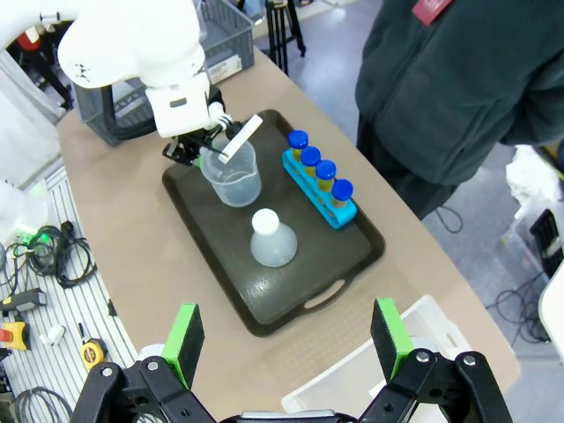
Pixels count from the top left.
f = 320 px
Q1. Say the depth of the tray at (220, 282).
A1. 0.544 m

Q2. The spot at pixel (395, 78) or the spot at pixel (189, 148), farther from camera?
A2. the spot at pixel (395, 78)

Q3. Work out how far the spot at pixel (189, 148) is from the tray at (220, 282).
A3. 0.233 m

Q4. From the camera, how far is the spot at pixel (544, 295)?
A4. 0.501 m

Q5. How far into the scene is the spot at pixel (465, 309), counting from the camera?
A5. 0.520 m

Q6. Depth of the spot at pixel (345, 257) from the viewer?
A6. 0.570 m

